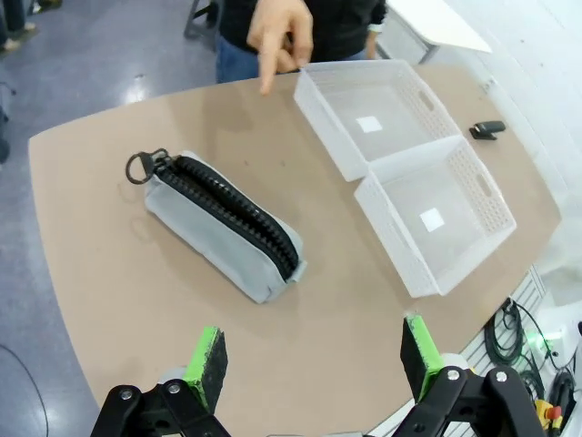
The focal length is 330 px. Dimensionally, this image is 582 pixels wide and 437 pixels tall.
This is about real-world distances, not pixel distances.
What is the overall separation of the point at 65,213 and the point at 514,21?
2.184 meters

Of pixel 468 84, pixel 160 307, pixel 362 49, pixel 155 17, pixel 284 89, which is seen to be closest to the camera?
pixel 160 307

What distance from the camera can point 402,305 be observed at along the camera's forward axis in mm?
476

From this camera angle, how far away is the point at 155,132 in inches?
18.20

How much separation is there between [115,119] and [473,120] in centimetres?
83.8

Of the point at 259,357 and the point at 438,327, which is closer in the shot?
the point at 259,357

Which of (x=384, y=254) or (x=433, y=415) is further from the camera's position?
(x=384, y=254)

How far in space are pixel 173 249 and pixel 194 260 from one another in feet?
0.102

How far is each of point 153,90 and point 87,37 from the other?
0.732 m

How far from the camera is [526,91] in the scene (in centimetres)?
146.6

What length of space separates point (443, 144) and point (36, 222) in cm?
149.1

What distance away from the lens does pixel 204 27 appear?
173.2 centimetres

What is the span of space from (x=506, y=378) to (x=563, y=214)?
202.2cm

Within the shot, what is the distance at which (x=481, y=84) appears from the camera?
174.3 centimetres

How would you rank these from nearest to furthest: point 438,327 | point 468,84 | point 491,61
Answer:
point 438,327 < point 468,84 < point 491,61

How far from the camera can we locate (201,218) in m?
0.399

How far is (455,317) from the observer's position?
19.64 inches

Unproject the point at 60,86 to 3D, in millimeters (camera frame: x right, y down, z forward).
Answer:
(-1275, -754, 1394)

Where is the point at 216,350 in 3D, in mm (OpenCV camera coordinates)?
(-30, 52, 124)

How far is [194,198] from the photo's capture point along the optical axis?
35.0 cm

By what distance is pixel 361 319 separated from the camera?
44.8 centimetres

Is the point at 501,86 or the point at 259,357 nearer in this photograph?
the point at 259,357

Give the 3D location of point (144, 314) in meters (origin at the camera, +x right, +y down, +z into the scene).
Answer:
(-0.178, 0.112, 0.363)
